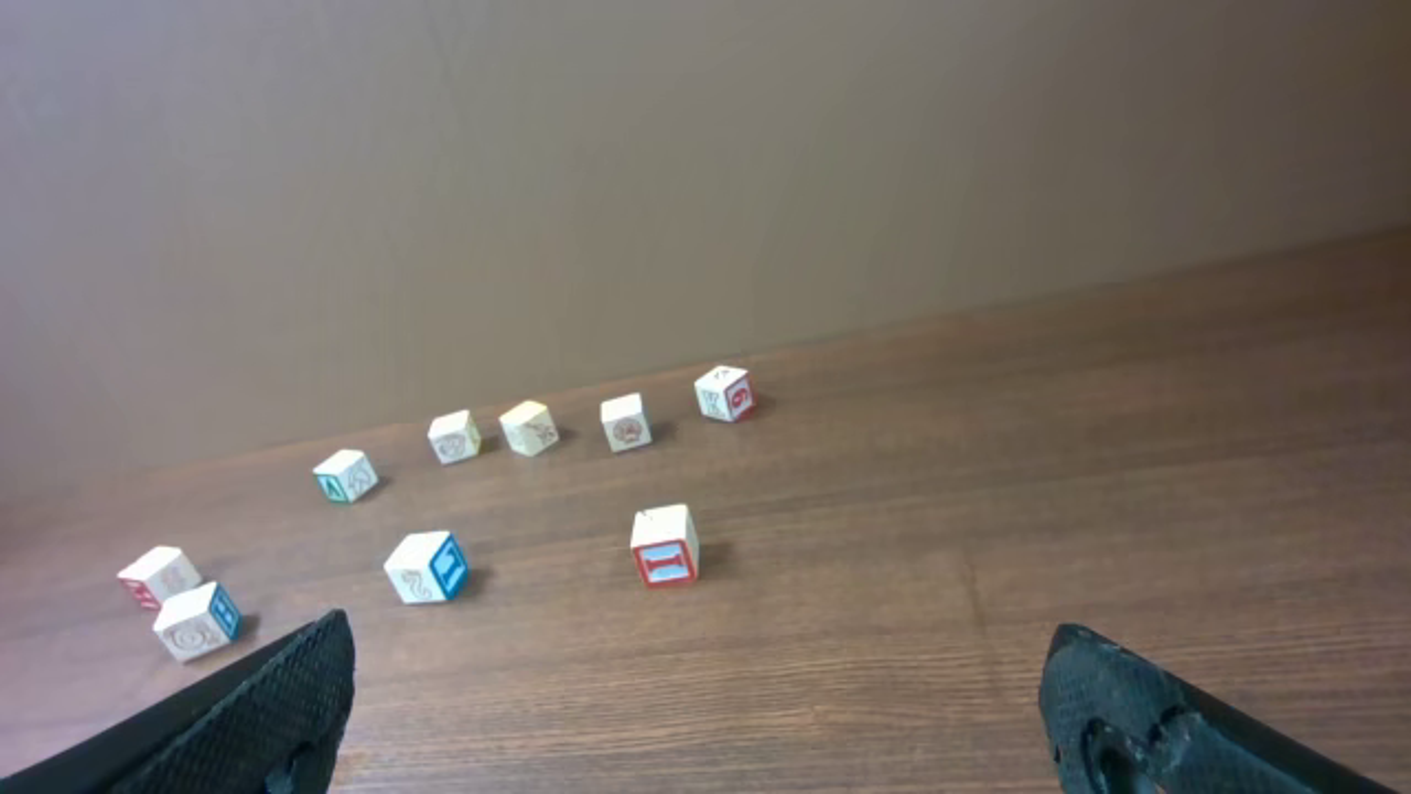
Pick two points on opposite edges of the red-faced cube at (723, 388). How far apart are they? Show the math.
Actual span ≈ 4.2 cm
Opposite edges: (718, 367), (731, 420)
Apparent span = √((731 - 718)² + (420 - 367)²) = 55 px
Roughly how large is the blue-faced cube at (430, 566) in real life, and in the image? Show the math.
Actual span ≈ 4.2 cm
Opposite edges: (395, 588), (459, 549)
Apparent span = √((459 - 395)² + (588 - 549)²) = 75 px
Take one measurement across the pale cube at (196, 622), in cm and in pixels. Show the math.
Actual span ≈ 3.7 cm
Opposite edges: (184, 594), (209, 651)
Apparent span = √((209 - 184)² + (651 - 594)²) = 62 px
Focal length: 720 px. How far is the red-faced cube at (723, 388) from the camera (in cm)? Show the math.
Distance = focal length × actual span / apparent span = 720 × 4.2 / 55 = 55.0 cm
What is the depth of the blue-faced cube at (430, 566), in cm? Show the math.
Distance = focal length × actual span / apparent span = 720 × 4.2 / 75 = 40.3 cm
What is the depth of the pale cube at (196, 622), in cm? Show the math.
Distance = focal length × actual span / apparent span = 720 × 3.7 / 62 = 43.0 cm
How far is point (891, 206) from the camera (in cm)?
56.3
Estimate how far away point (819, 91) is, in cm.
52.9
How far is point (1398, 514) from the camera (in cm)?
31.3
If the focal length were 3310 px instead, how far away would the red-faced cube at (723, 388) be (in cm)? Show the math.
Distance = focal length × actual span / apparent span = 3310 × 4.2 / 55 = 252.8 cm
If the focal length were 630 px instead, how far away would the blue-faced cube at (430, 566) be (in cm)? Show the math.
Distance = focal length × actual span / apparent span = 630 × 4.2 / 75 = 35.3 cm
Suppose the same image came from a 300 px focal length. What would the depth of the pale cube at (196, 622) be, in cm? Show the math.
Distance = focal length × actual span / apparent span = 300 × 3.7 / 62 = 17.9 cm
